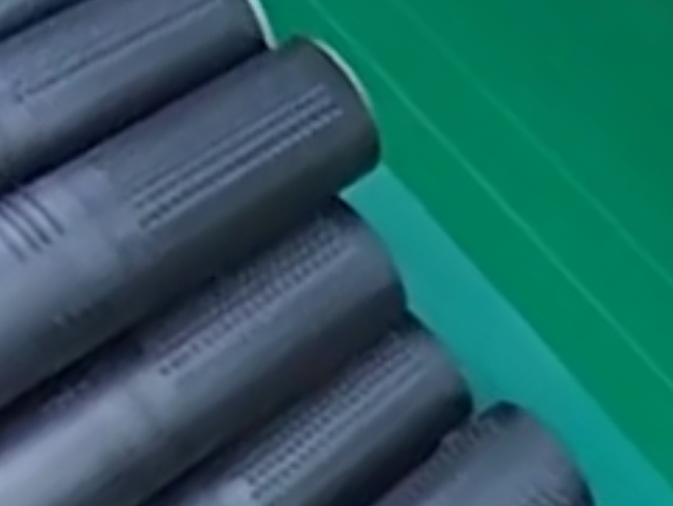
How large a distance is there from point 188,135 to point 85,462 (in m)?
0.11

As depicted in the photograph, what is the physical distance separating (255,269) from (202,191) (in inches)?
1.70

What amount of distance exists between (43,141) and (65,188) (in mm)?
28

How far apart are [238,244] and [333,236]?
1.37 inches

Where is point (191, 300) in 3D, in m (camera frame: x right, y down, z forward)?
(-0.048, 0.016, 0.541)

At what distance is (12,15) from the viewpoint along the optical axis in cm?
56.8

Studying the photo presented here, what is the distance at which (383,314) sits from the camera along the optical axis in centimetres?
56.4

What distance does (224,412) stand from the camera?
1.786 ft

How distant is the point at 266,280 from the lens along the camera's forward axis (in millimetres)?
547

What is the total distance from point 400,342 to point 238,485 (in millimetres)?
76

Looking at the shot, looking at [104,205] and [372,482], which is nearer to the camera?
[104,205]

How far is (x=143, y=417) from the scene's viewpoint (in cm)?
53.3

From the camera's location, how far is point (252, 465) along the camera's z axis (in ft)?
1.83

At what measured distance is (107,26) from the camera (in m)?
0.56

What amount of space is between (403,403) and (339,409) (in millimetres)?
24

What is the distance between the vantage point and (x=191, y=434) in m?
0.54

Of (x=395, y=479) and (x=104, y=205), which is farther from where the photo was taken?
(x=395, y=479)

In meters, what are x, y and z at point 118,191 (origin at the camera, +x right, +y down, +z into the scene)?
(-0.068, -0.020, 0.513)

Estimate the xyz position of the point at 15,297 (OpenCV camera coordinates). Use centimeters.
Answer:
(-9.6, 1.3, 49.6)

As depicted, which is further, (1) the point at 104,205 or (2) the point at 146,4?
(2) the point at 146,4

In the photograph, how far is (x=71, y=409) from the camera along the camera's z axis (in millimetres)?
526
